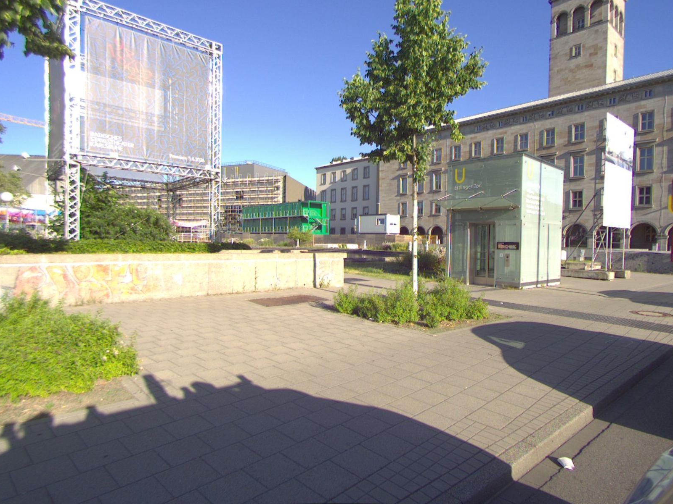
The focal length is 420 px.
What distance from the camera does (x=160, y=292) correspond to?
881cm

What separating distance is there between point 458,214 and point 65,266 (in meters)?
11.9

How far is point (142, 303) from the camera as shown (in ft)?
26.3

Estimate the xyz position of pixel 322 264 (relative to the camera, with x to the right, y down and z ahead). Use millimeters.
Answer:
(-380, 346, 11685)

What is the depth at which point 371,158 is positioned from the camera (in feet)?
28.3

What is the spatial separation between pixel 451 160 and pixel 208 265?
9.73 meters

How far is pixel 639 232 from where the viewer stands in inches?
1998

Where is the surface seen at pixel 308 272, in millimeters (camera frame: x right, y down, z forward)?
(-747, 531, 11355)

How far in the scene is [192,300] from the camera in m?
8.54

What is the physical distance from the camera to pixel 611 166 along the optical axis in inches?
691

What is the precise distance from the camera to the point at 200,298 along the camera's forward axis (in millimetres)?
8773

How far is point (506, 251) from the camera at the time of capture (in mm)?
13649

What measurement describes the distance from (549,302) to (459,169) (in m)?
6.34

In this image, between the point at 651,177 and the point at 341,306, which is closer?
the point at 341,306

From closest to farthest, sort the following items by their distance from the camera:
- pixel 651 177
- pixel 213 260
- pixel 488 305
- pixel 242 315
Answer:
pixel 242 315 < pixel 488 305 < pixel 213 260 < pixel 651 177

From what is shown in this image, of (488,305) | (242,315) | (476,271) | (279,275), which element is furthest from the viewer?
(476,271)

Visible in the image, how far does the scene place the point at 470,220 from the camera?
1458 centimetres

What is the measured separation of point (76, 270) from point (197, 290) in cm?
235

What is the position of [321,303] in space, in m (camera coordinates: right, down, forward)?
(-0.31, 1.04, 8.84)

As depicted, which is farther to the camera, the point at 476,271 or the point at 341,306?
the point at 476,271

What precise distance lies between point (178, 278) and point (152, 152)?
777 cm

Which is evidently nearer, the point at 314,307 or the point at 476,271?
the point at 314,307

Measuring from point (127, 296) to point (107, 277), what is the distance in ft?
1.68
